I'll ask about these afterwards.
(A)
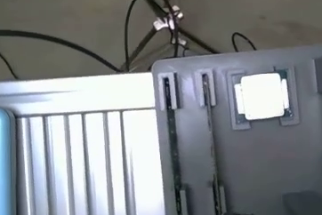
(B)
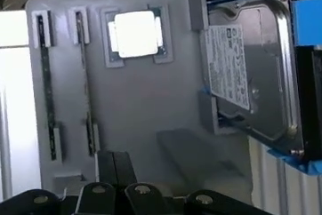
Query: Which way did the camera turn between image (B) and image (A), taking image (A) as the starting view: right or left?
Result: right
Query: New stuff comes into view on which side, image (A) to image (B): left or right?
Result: right
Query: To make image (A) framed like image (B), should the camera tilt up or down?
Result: down
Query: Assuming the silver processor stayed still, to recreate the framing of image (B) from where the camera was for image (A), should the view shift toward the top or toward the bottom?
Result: toward the bottom
